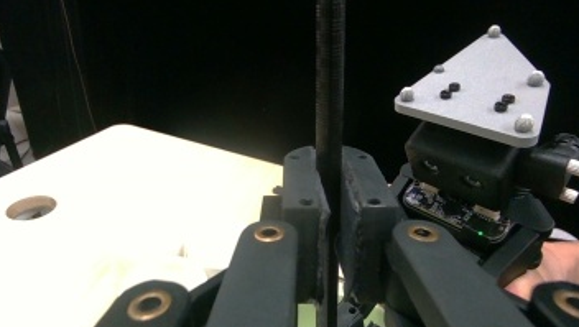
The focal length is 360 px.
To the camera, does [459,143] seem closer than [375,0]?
Yes

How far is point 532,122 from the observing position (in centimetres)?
11.4

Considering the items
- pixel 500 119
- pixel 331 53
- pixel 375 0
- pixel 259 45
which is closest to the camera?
pixel 331 53

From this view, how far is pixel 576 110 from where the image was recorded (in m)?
0.80

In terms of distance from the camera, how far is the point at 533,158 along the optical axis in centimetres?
13.1

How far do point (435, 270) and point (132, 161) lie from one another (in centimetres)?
55.5

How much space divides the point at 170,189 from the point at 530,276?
43.6cm

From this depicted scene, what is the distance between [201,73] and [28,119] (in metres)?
0.70

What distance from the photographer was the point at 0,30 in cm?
114.9

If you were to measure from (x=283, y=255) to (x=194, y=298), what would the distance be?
0.02 m

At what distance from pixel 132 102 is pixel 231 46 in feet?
1.72

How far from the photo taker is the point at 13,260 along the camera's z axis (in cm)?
35.8

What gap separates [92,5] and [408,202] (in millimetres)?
1449

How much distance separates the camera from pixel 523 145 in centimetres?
11.6

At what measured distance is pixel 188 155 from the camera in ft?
1.93

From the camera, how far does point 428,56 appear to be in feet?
2.89

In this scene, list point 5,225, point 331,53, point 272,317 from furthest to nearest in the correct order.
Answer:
point 5,225 > point 331,53 > point 272,317

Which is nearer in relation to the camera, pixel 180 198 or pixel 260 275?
pixel 260 275

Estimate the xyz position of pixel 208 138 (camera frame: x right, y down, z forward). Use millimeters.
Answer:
(-303, -92, 1330)

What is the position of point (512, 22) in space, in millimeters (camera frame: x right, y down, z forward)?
(501, -318, 784)

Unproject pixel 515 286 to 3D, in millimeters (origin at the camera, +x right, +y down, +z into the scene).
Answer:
(94, 52, 148)

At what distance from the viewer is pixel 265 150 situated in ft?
4.12

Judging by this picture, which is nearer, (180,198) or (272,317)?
(272,317)
